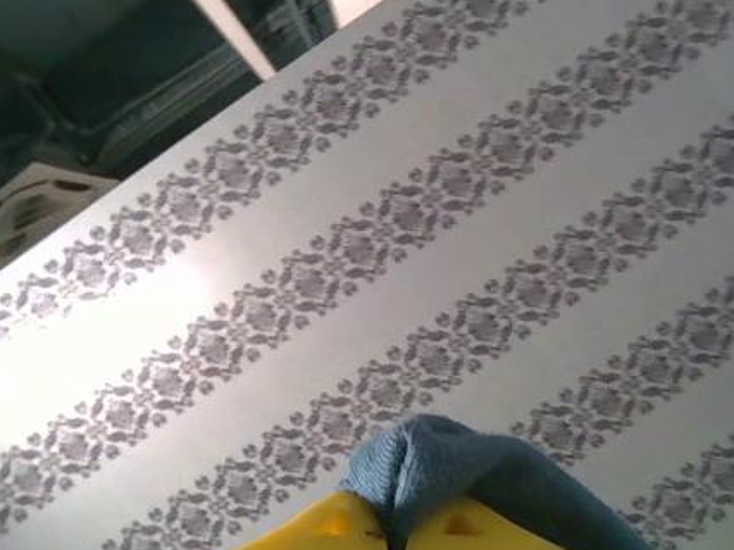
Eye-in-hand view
If I'm looking through this camera, how far away is the spot at (438, 459)? Measure in centimeters.
Answer:
8.5
Give me the depth of the point at (248, 426). Measure in centimeters.
Answer:
69.8
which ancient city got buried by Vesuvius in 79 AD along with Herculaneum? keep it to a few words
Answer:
Pompeii, in Italy
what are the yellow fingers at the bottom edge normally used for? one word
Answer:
Gripping
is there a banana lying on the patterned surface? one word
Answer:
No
Tell me how far into the scene the point at (35, 490) sits, measured from the camera. Measure in centimeters.
Answer:
71.3
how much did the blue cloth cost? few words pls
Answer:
Can't tell from the photo
